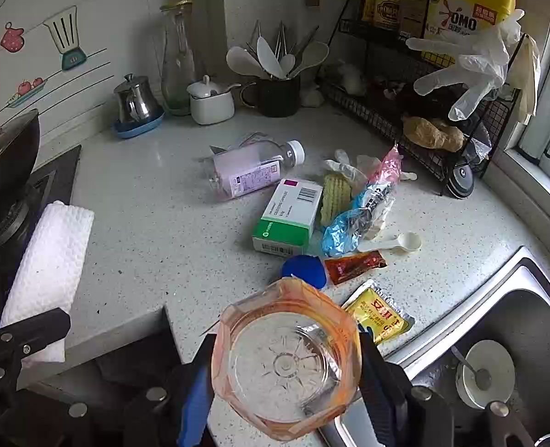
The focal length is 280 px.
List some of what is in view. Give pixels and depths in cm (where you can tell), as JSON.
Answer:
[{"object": "round blue lid", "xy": [305, 270], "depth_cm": 27.6}, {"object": "small red sachet", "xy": [355, 266], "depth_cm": 29.4}, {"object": "green-and-white carton", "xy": [291, 217], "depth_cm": 31.7}, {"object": "blue-and-pink crumpled wrapper", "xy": [359, 215], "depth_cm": 28.7}, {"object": "toppled clear bottle", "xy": [254, 172]}, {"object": "yellow sauce sachet", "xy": [378, 314], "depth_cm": 25.5}]

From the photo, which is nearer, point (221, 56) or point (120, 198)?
point (120, 198)

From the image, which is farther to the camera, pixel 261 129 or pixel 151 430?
pixel 261 129

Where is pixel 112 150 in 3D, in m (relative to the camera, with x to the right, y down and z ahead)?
(-0.343, -0.166, 0.511)

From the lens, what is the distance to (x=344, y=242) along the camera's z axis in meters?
0.263

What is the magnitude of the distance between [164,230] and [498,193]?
0.561m

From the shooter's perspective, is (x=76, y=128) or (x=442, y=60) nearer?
(x=442, y=60)

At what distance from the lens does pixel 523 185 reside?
34.6cm

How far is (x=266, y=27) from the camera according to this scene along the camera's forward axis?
0.491 meters

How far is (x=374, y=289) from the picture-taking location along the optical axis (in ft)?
0.904

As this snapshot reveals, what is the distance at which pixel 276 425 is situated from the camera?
7.6 centimetres

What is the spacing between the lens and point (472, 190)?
1.314 ft

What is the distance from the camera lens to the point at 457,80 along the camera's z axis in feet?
0.908

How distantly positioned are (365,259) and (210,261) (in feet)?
0.578

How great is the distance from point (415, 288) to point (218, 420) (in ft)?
0.802

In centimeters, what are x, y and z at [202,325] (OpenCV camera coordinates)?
(-7.3, 9.9, 25.8)

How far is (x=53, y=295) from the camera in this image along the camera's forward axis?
0.118 meters

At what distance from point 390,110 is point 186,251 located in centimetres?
42.0
